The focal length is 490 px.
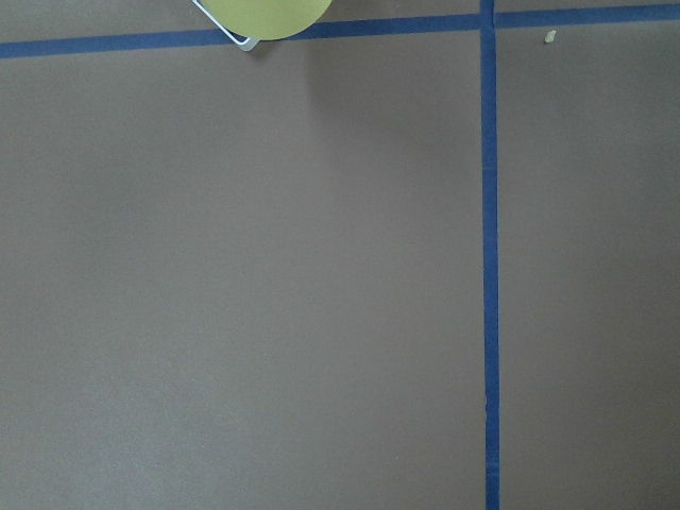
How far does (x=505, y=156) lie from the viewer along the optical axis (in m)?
0.327

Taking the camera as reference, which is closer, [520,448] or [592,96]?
[592,96]

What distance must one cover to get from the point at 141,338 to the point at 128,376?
3.1cm

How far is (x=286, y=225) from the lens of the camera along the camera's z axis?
338mm

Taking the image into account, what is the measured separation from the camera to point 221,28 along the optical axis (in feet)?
1.014

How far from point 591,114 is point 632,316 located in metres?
0.139

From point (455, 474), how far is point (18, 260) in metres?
0.346

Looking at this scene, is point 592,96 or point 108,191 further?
point 108,191

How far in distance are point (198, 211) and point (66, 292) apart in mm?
113

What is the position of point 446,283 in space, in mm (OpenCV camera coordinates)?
(73, 17, 339)

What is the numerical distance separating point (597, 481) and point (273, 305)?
10.33 inches

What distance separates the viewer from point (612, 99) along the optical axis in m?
0.320

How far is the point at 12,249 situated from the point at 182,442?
183 mm

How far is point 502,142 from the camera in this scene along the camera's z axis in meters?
0.326

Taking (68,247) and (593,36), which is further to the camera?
(68,247)

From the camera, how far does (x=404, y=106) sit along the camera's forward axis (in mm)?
326

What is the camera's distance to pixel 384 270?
0.339 meters

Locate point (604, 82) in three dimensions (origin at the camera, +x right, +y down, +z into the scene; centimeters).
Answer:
(17.0, -11.4, 31.9)

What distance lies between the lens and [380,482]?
0.357m

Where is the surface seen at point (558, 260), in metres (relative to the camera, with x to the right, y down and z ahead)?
(0.147, 0.002, 0.334)

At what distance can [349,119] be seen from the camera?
12.93 inches
